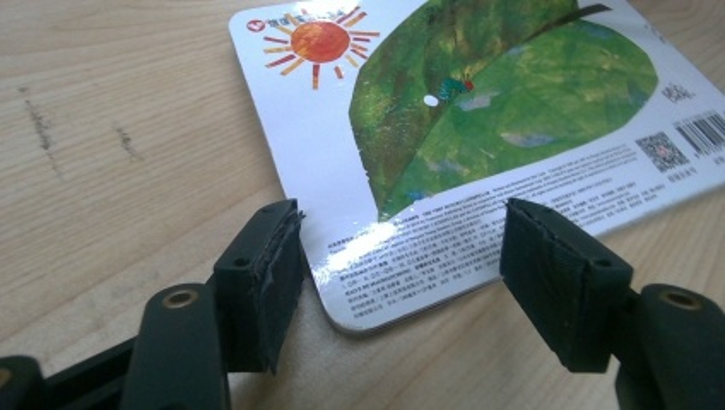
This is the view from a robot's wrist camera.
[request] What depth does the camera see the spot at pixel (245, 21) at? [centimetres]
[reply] 14.8 centimetres
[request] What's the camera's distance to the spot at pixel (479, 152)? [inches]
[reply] 4.5 inches
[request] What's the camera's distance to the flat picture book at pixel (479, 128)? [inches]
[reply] 4.7 inches
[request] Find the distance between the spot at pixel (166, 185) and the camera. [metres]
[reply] 0.120 metres
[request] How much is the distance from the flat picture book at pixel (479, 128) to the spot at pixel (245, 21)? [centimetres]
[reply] 10.2 centimetres
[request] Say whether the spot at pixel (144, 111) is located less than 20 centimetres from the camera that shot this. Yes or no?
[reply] yes
